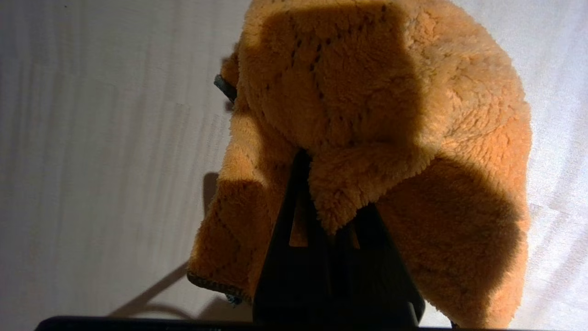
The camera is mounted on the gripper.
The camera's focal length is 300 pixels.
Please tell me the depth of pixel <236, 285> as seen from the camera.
approx. 0.127 m
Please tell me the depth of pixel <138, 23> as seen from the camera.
approx. 0.138 m
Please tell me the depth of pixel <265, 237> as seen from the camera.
approx. 0.125 m
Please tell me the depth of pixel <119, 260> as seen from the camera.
approx. 0.175 m
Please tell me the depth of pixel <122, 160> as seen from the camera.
approx. 0.157 m
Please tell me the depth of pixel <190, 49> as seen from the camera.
approx. 0.136 m
